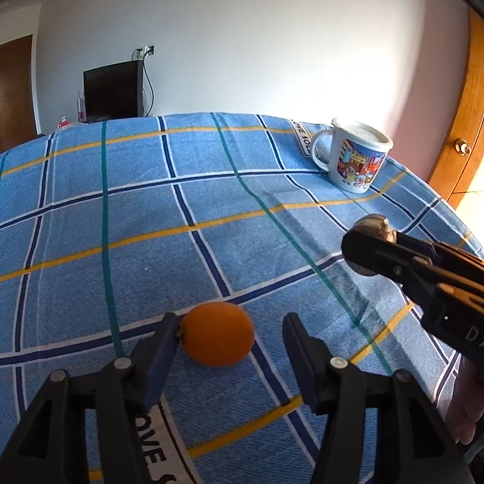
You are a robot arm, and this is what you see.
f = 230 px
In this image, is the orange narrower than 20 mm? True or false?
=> false
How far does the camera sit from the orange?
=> 110 mm
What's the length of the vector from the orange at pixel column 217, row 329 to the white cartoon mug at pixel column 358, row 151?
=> 294 mm
